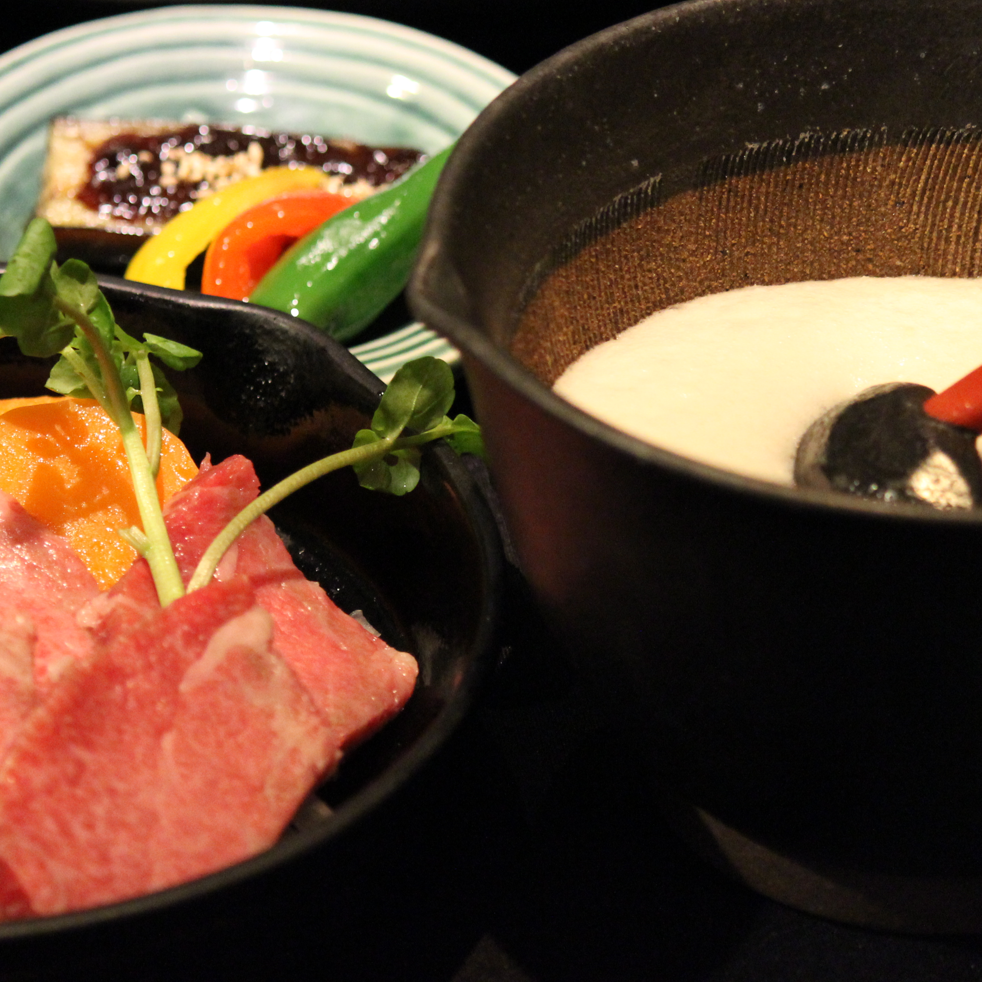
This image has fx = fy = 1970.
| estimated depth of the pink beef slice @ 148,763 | 27.6 centimetres. |
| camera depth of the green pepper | 42.2 centimetres. |
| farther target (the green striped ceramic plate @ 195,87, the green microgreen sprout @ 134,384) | The green striped ceramic plate. |
